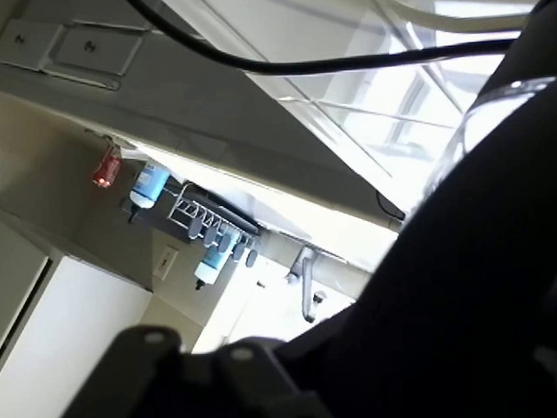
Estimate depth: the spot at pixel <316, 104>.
54.1 centimeters

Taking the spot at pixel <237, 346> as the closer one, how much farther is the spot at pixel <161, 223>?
192.9 centimeters

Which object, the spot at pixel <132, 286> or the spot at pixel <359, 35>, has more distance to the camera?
the spot at pixel <132, 286>

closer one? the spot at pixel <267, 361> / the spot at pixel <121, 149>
the spot at pixel <267, 361>

